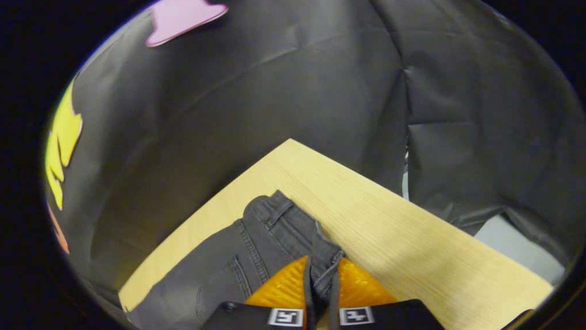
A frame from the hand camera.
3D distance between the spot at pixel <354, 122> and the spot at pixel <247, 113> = 289 millimetres
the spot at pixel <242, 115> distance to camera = 380 millimetres
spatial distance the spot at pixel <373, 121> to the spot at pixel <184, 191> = 563 millimetres
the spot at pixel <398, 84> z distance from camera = 463 millimetres
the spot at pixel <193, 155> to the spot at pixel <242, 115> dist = 142 millimetres
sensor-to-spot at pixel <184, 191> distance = 365 millimetres
